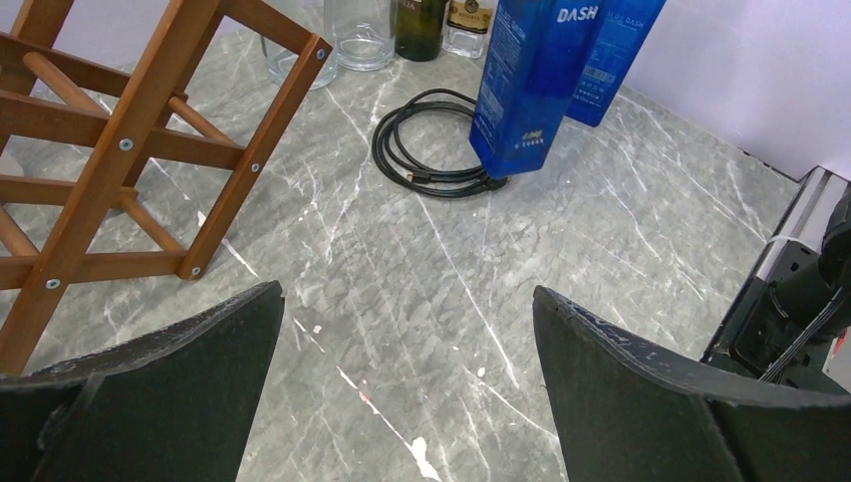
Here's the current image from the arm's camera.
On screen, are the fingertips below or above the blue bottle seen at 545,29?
below
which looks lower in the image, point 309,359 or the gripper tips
point 309,359
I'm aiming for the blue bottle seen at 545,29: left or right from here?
right
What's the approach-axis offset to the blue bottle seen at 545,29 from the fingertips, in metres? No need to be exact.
0.22
